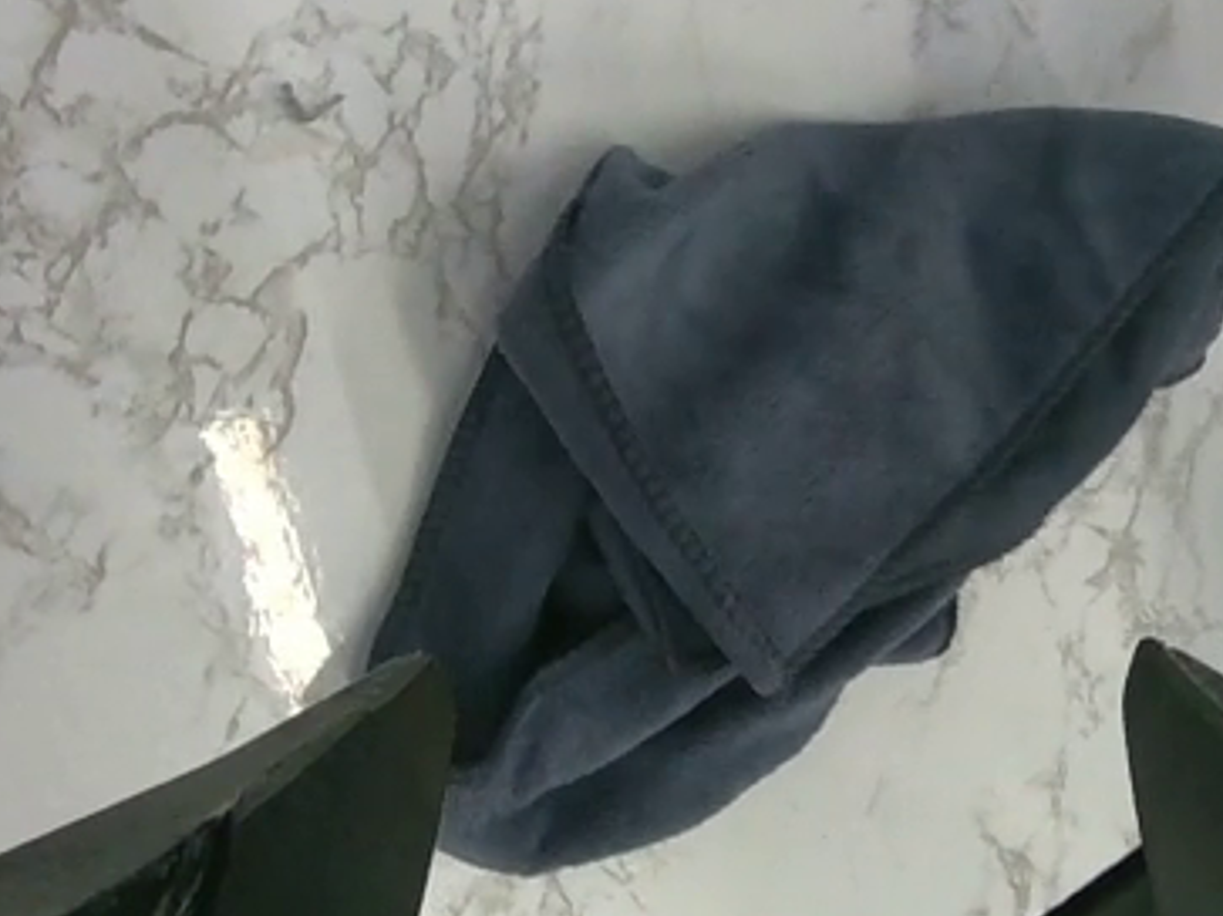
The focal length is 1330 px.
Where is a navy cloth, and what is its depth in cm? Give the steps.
Pixel: (810, 372)
Edges: (574, 203), (954, 594)
Span in the image = √((954 - 574)² + (594 - 203)²) = 545 px
Physical span ≈ 14.4 cm
Depth = focal length × physical span / span in the image = 1330 × 14.4 / 545 = 35.1 cm
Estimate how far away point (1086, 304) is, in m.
0.353
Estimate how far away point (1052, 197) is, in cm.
36.1
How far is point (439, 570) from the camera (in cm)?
30.9
